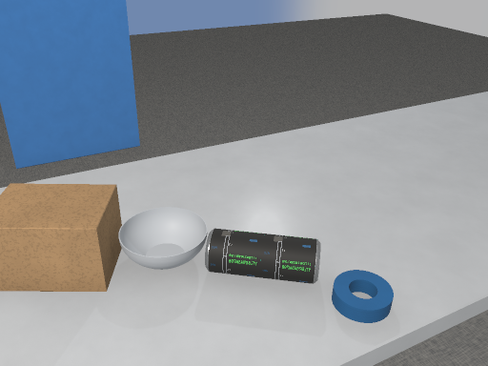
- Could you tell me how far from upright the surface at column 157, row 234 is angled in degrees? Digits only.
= 52
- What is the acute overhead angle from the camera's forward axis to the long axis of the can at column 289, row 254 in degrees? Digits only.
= 82
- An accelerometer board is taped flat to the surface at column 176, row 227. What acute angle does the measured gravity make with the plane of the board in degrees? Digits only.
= 42
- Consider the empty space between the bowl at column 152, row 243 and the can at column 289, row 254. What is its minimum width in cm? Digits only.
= 0.5
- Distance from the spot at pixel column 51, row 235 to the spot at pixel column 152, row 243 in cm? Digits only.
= 14.4
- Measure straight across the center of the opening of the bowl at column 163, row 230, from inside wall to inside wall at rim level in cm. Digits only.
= 10.6
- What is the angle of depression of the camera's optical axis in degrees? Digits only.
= 29
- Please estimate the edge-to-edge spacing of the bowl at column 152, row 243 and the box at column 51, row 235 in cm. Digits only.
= 0.5
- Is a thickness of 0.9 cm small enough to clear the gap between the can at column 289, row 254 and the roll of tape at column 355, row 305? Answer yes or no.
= yes
